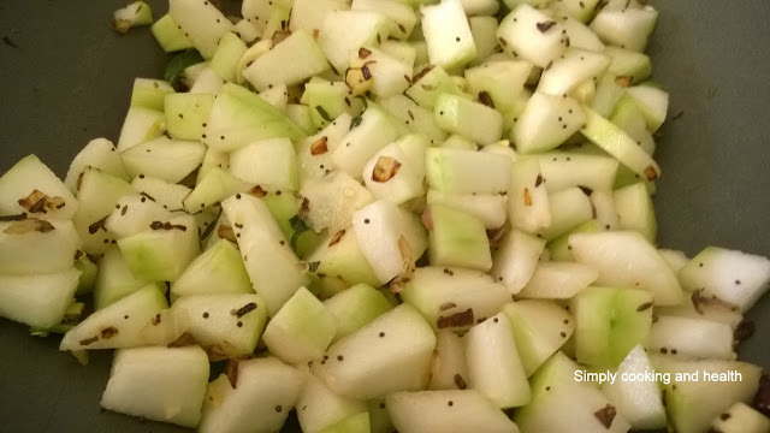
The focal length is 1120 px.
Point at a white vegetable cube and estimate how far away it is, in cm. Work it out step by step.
Position in the image: (380, 356)
Edges: (324, 381), (433, 334)
Apparent size = sqrt((433 - 324)^2 + (381 - 334)^2) = 119 px
Actual size: about 2.5 cm
Depth = focal length * actual size / apparent size = 1120 * 2.5 / 119 = 23.5 cm
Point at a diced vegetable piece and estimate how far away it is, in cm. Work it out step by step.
Position in the image: (159, 384)
Edges: (107, 385), (207, 383)
Apparent size = sqrt((207 - 107)^2 + (385 - 383)^2) = 100 px
Actual size: about 2.0 cm
Depth = focal length * actual size / apparent size = 1120 * 2.0 / 100 = 22.4 cm
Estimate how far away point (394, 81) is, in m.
0.274
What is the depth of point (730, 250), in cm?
25.9
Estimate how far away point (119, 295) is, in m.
0.244
